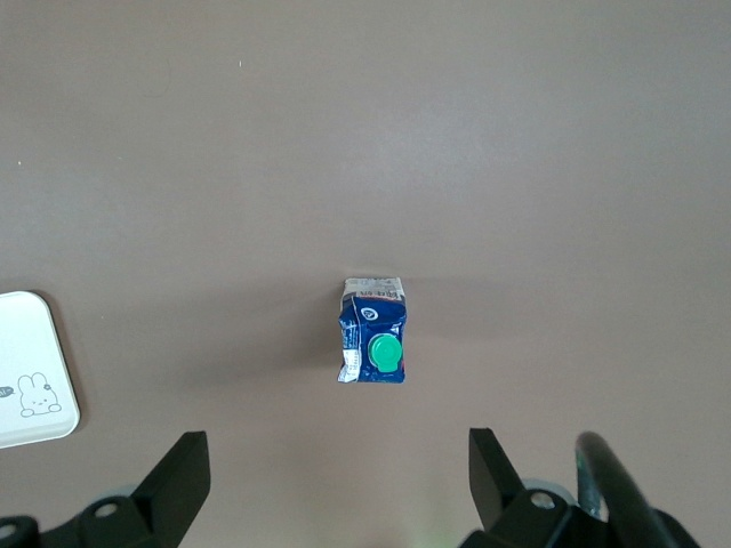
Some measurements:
the spot at pixel (673, 362) distance from lens	0.633 meters.
the spot at pixel (480, 158) depth from viewpoint	0.589 meters.
the spot at pixel (80, 250) ↔ the spot at pixel (480, 158) distance	0.562 meters.
camera depth of the spot at pixel (344, 525)	0.675 meters.
point-to-point distance the spot at pixel (544, 529)–the spot at pixel (673, 362)	0.672 meters.
3D dist the spot at pixel (67, 526) to the spot at pixel (344, 525)	0.653 meters.
the spot at pixel (67, 526) distance from lens	0.108 meters.
the spot at pixel (80, 250) depth from viewpoint	0.607 meters.
